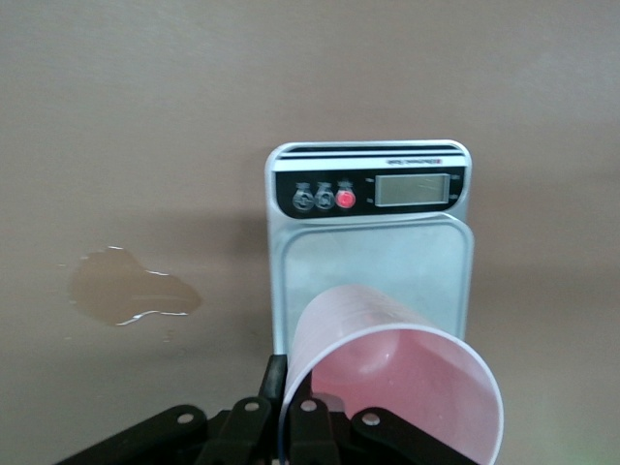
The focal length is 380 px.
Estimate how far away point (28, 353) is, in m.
0.264
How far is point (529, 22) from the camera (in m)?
0.271
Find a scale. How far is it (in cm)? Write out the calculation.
Position in the image: (369, 213)
Edge pixels: (269, 248), (472, 243)
Apparent size = sqrt((472 - 269)^2 + (248 - 243)^2) = 203 px
Real size ≈ 14.6 cm
Depth = focal length * real size / apparent size = 380 * 14.6 / 203 = 27.3 cm
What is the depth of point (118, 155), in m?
0.241
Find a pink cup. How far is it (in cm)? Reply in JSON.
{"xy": [371, 353], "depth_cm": 20.8}
